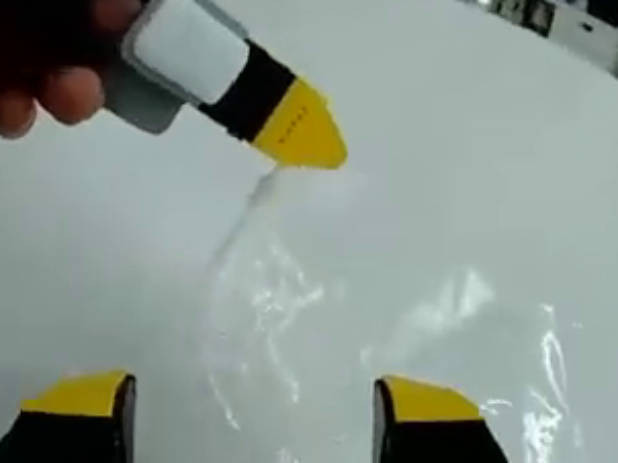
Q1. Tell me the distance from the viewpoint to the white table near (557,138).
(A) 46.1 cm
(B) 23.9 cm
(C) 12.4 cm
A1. A

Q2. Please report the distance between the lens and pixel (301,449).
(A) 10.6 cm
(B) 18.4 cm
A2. B

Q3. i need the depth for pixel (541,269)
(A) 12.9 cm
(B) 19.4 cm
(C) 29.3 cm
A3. C

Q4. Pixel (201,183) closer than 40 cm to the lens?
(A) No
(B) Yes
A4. B

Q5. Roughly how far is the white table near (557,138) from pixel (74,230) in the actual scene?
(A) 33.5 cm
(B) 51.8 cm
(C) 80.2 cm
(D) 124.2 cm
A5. B

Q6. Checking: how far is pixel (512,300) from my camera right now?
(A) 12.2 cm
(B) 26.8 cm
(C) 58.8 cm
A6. B

